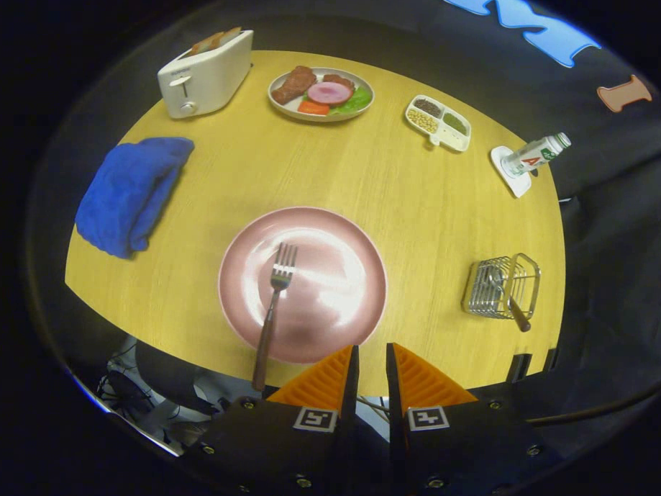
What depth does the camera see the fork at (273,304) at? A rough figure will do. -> 27cm
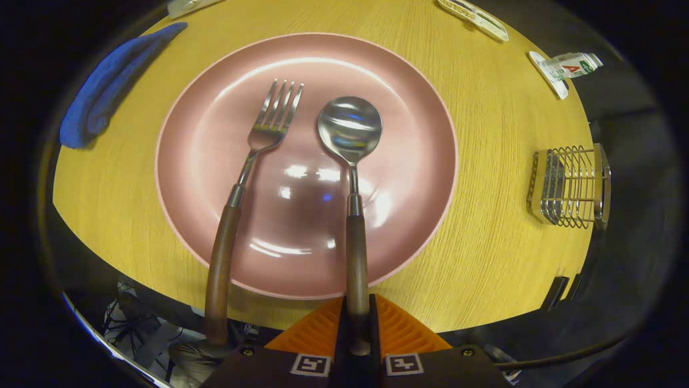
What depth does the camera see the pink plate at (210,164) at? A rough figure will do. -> 13cm
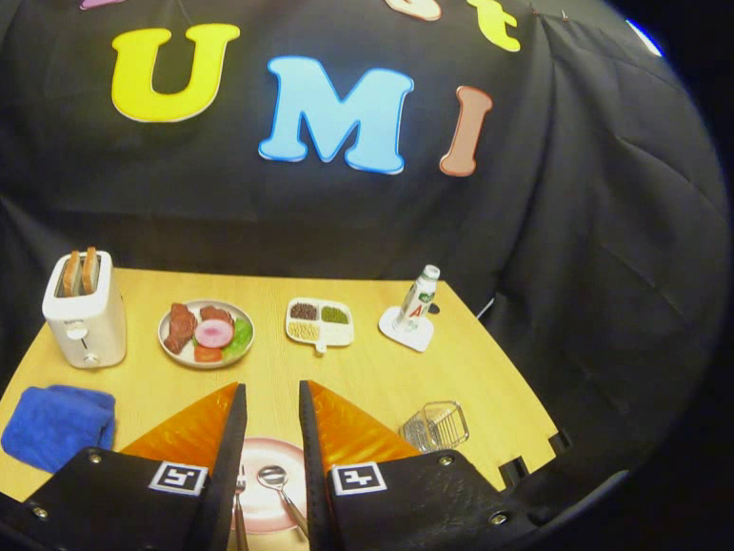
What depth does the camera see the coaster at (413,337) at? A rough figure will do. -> 79cm
